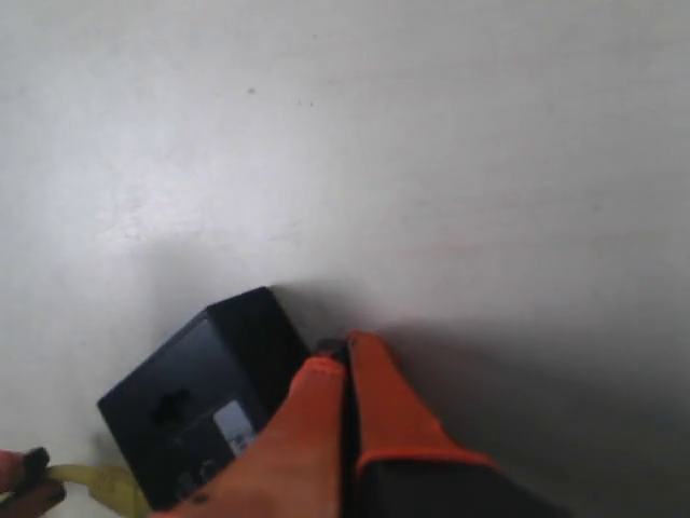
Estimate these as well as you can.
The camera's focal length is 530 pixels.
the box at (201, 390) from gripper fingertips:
3.4 cm
